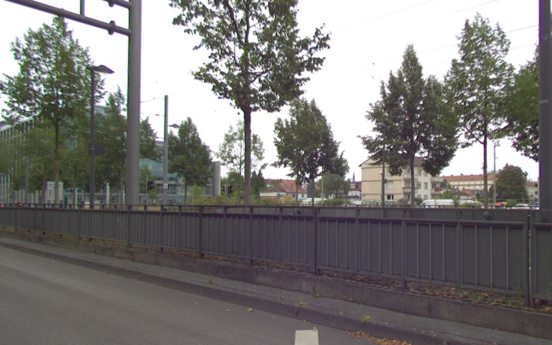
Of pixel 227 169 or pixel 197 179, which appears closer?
pixel 227 169

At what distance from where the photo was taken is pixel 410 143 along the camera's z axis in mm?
31079

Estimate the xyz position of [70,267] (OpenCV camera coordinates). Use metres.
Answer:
(-4.57, 2.07, 10.43)

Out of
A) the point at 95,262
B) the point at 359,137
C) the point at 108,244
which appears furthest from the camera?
the point at 359,137

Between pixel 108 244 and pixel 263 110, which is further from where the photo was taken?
pixel 108 244

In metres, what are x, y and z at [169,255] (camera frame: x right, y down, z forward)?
(-2.06, 1.59, 8.89)

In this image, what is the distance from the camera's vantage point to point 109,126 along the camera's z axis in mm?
38016

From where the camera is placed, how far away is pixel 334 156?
1500 inches

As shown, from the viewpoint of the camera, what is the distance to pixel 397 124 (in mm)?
31826

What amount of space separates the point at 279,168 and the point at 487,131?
24983 millimetres

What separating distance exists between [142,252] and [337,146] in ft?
97.1

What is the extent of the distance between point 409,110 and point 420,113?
1.27 m

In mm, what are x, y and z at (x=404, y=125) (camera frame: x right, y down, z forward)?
(8793, -3124, 29832)

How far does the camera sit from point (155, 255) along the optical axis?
9.10 metres

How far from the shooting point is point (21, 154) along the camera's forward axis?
170 feet

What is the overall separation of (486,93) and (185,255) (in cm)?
1146

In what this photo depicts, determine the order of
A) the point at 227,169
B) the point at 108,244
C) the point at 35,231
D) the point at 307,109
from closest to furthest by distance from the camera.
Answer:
the point at 108,244
the point at 35,231
the point at 307,109
the point at 227,169

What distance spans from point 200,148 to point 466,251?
50058mm

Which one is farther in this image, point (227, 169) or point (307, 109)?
point (227, 169)

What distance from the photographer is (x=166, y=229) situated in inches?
361

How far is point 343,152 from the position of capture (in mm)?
38926

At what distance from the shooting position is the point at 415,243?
5022mm

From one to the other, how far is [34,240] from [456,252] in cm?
1358
